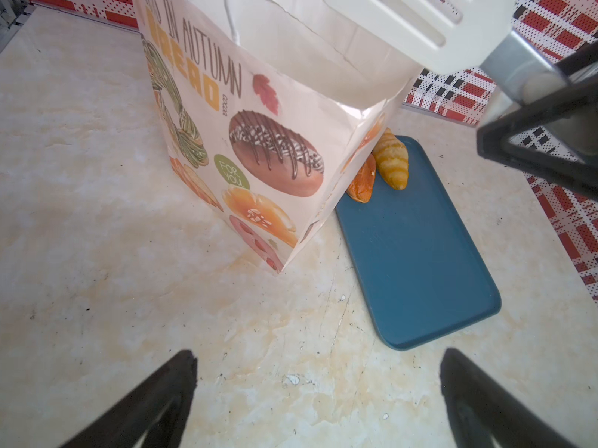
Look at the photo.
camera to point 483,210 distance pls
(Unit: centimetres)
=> approx. 53.7 cm
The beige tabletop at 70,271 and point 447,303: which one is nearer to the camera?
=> the beige tabletop at 70,271
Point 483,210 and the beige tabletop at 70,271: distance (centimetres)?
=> approx. 70.9 cm
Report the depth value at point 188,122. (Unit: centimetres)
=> approx. 23.2 cm
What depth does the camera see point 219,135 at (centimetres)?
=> approx. 20.2 cm
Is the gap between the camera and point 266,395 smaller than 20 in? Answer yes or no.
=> yes
